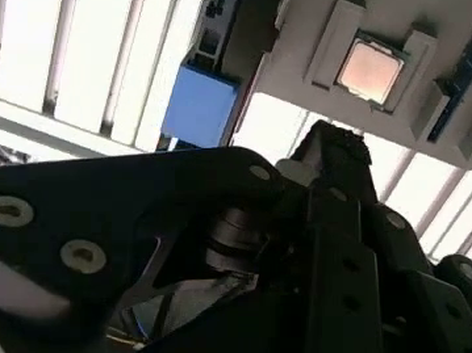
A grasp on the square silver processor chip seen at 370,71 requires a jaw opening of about 3 cm.
